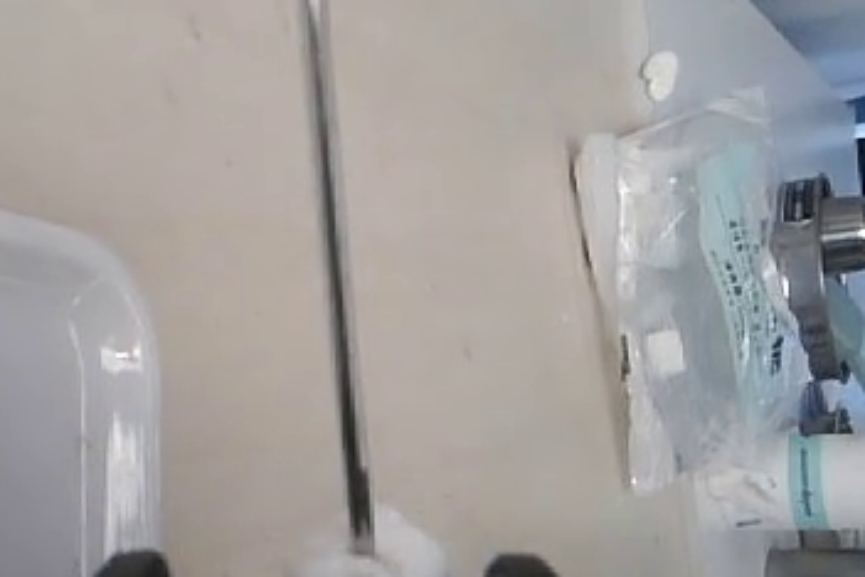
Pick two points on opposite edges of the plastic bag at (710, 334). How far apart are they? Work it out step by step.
Physical size: about 21.6 cm
Endpoints: (692, 114), (722, 463)
Apparent size = sqrt((722 - 692)^2 + (463 - 114)^2) = 350 px
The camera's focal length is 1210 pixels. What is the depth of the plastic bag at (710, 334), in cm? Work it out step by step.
Depth = focal length * physical size / apparent size = 1210 * 21.6 / 350 = 74.7 cm
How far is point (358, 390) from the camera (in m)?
0.41
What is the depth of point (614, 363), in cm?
68.4
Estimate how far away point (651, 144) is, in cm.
71.1
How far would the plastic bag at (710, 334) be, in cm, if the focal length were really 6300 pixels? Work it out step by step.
Depth = focal length * physical size / apparent size = 6300 * 21.6 / 350 = 388.8 cm
